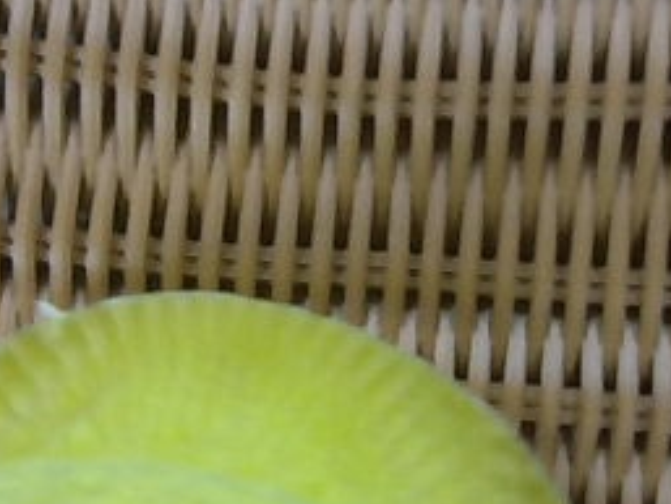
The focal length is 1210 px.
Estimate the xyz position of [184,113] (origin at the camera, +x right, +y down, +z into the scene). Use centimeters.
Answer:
(-2.1, -2.0, 17.4)

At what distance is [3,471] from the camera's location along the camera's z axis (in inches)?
4.36

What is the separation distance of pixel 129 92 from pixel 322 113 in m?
0.027

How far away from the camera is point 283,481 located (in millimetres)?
112

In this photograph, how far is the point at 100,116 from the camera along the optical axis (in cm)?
17.3

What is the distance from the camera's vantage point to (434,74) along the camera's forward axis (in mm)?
166

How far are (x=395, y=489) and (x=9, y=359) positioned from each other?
0.159ft

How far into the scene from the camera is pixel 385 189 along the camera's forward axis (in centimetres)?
17.1

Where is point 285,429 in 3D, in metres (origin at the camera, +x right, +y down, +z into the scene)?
(-0.005, 0.017, 0.121)

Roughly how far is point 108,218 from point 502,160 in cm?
5.6

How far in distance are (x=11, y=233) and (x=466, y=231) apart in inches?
2.54

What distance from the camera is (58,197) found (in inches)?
6.90

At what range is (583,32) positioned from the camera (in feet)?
0.535

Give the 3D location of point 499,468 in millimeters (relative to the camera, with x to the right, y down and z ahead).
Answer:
(19, 24, 138)

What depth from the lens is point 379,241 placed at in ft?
0.572

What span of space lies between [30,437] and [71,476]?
0.014 meters

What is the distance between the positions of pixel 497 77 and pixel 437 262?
0.027 m

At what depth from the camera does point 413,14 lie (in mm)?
165
